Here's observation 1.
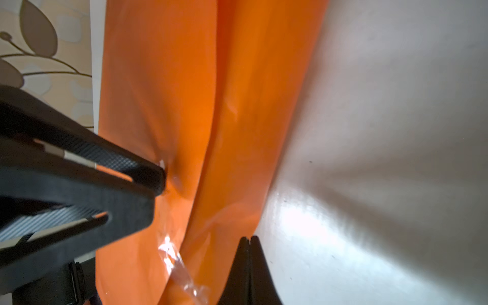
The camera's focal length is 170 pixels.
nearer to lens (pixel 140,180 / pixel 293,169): pixel 140,180
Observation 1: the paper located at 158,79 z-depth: 0.093 m
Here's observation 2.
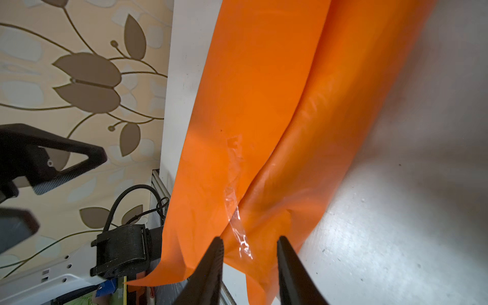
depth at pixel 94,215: 0.572 m
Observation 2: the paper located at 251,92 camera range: 0.116 m
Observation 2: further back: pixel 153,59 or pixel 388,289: pixel 153,59
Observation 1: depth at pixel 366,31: 0.096 m
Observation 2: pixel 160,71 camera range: 0.587 m
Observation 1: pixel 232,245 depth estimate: 0.125 m
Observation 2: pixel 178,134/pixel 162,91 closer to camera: pixel 178,134
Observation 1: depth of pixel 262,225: 0.151 m
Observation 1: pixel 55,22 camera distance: 0.437 m
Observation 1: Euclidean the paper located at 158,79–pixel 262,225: 0.129 m
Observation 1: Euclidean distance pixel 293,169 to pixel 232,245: 0.070 m
